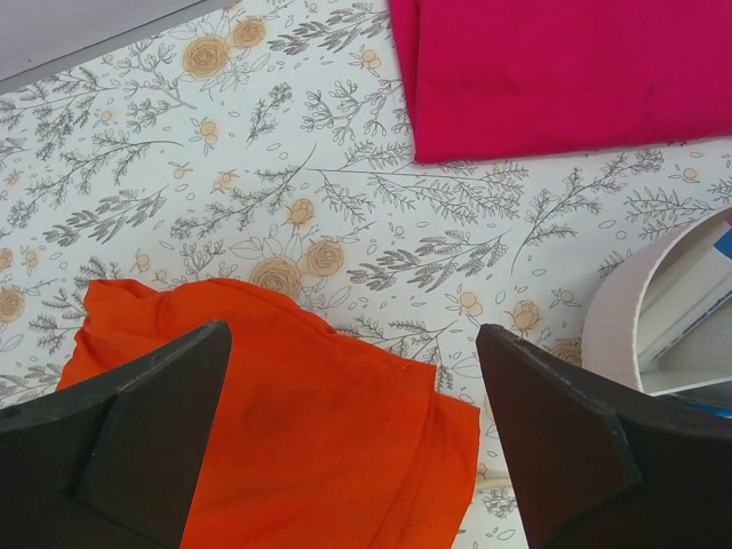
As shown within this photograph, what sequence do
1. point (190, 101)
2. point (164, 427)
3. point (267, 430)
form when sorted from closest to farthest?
point (164, 427), point (267, 430), point (190, 101)

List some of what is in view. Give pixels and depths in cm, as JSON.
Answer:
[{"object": "orange-red folded cloth", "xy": [285, 435], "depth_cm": 25.9}, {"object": "dish", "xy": [623, 315], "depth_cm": 20.5}]

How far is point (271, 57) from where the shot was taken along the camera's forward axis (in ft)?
1.173

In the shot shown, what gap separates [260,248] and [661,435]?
0.295 m

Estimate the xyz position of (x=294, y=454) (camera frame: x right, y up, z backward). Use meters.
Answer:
(-0.036, -0.100, -0.255)

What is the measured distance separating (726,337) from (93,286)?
1.146ft

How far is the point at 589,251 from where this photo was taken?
0.296 m

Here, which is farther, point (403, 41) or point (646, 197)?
point (403, 41)

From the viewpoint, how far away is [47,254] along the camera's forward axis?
0.356m

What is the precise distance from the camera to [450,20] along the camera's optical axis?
0.312m

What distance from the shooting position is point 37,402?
0.082 metres

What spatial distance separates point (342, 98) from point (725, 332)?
278 mm

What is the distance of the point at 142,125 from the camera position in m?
0.364

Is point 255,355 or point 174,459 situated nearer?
point 174,459

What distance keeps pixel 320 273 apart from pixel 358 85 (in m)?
0.149

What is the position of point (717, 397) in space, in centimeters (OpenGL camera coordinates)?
(17.1, -5.6, -21.0)

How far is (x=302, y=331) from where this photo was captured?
0.930ft

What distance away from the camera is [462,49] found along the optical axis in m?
0.306
